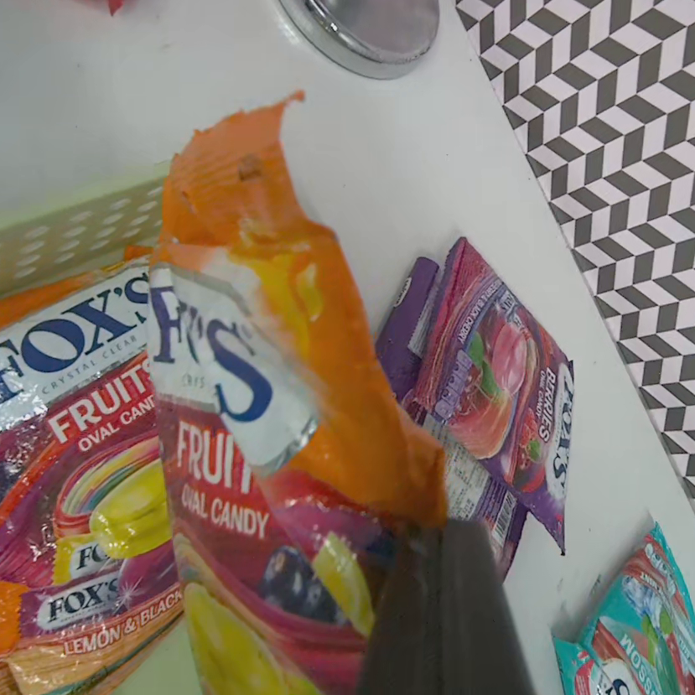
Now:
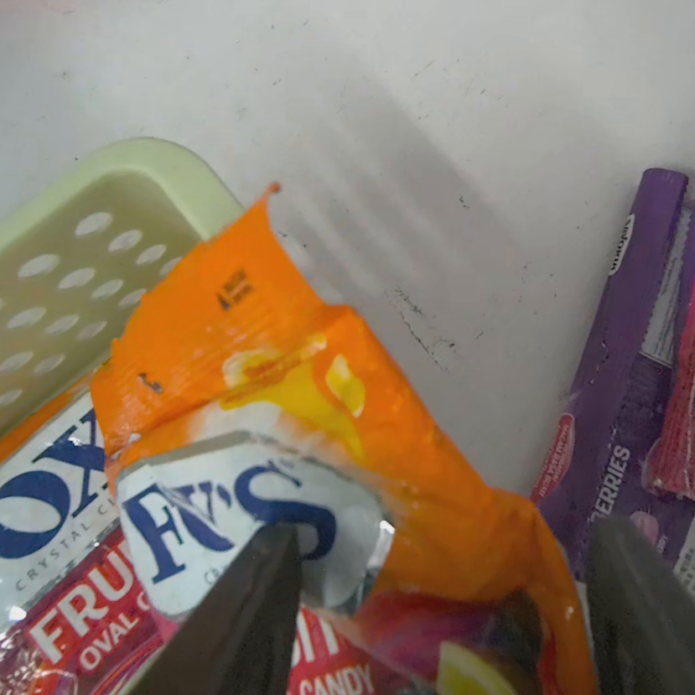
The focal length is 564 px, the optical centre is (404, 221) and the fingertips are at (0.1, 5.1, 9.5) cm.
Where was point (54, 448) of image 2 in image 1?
[78, 307]
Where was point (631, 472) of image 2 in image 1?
[401, 398]
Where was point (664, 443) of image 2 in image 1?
[419, 383]
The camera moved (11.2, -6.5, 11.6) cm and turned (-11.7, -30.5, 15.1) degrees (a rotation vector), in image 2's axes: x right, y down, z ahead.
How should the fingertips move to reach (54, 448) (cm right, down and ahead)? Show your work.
Same point in image 1: (78, 307)
Lens distortion: small
Corrected for the turn = (78, 307) rotated by (11.7, 30.5, -15.1) degrees = (423, 220)
Parallax in x = 423 - 54 = 369 px
Pixels from centre = 423 - 404 = 19 px
Depth = (focal length * move right - pixels from centre * move ahead) / parallax = (564 * 11.2 - 19 * 11.6) / 369 = (6316.8 - 220.4) / 369 = 6096.4 / 369 = 16.5 cm
Right of the camera: about -10.4 cm
Down from the camera: about 6.2 cm
Offset = (right, down, depth) - fingertips = (-10.4, 6.2, 16.5) - (0.1, 5.1, 9.5) = (-10.5, 1.1, 7.0) cm
Is that point where the fingertips would close? no
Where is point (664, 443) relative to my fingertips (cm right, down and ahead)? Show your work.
Same point in image 1: (419, 383)
Lens distortion: small
Corrected for the turn = (419, 383) rotated by (11.7, 30.5, -15.1) degrees = (783, 226)
Parallax in y = 226 - 443 = -217 px
Pixels from centre = 226 - 221 = 5 px
Depth = (focal length * move down - pixels from centre * move ahead) / parallax = (564 * (-6.5) - 5 * 11.6) / (-217) = (-3666 - 58) / (-217) = -3724 / (-217) = 17.2 cm
Right of the camera: about 7.9 cm
Down from the camera: about 6.3 cm
Offset = (right, down, depth) - fingertips = (7.9, 6.3, 17.2) - (0.1, 5.1, 9.5) = (7.8, 1.2, 7.7) cm
Is that point where the fingertips would close? no
